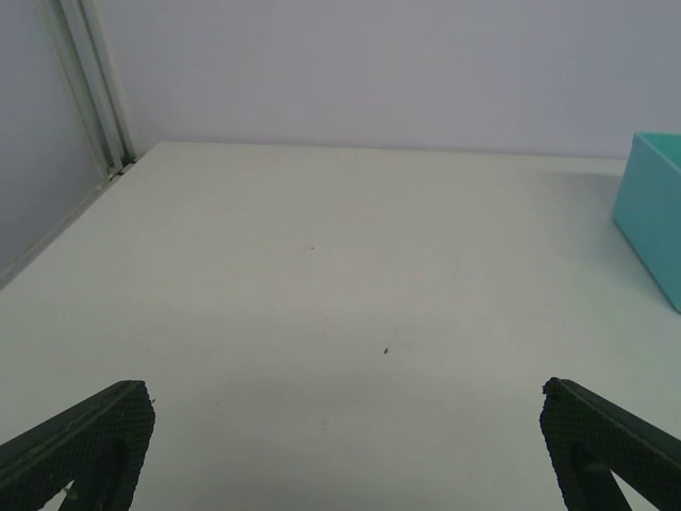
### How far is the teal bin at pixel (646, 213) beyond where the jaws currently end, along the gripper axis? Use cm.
22.0 cm.

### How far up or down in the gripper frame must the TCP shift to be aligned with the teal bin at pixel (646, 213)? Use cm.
Down by 2.9 cm.

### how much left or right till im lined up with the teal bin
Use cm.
Right by 22.7 cm.

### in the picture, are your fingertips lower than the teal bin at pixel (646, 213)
Yes.

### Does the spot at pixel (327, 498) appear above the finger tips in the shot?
No.

